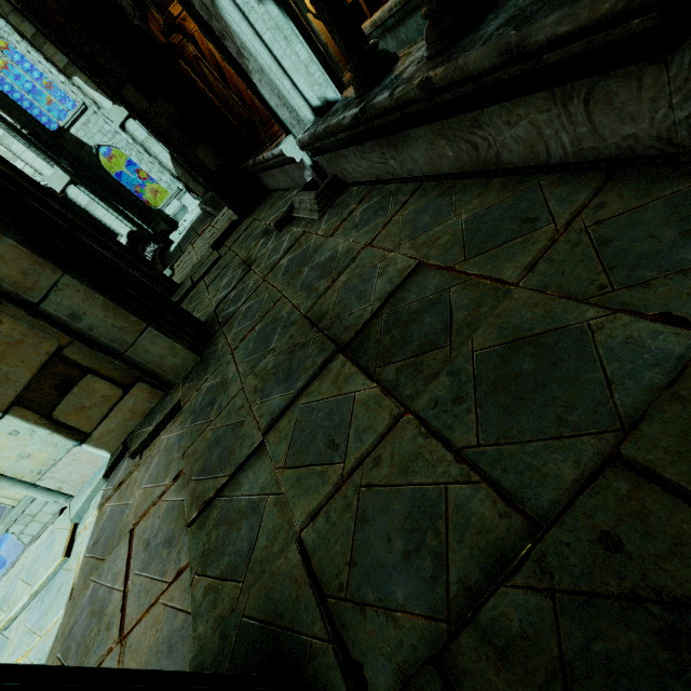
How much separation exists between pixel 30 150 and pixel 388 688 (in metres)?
23.0

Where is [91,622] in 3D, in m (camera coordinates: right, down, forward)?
(-1.87, 2.03, 2.54)

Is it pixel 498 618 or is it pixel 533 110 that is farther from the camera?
pixel 533 110

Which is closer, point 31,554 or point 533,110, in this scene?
point 533,110

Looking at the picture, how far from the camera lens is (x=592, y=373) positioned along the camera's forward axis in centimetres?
122

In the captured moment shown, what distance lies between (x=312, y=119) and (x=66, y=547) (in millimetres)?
5307

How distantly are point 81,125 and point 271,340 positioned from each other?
26.1 metres

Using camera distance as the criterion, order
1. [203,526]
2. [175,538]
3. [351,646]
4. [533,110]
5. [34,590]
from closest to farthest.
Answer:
1. [351,646]
2. [533,110]
3. [203,526]
4. [175,538]
5. [34,590]

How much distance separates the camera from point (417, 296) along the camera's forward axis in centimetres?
218

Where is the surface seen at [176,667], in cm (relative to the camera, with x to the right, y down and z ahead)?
(-89, 170, 182)

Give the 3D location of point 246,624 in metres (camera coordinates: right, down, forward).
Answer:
(-0.44, 1.25, 1.54)

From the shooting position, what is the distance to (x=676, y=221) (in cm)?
136

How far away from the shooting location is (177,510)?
106 inches

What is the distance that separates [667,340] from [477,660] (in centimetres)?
113

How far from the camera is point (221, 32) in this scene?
3.64 metres

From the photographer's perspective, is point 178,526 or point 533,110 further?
point 178,526

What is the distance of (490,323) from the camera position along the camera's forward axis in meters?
1.63

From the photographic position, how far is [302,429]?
210cm

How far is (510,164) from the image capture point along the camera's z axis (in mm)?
2145

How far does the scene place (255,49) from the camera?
3461 millimetres

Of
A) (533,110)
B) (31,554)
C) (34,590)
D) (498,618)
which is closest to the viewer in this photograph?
(498,618)

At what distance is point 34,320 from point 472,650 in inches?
174

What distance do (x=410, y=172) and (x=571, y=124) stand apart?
1505 mm
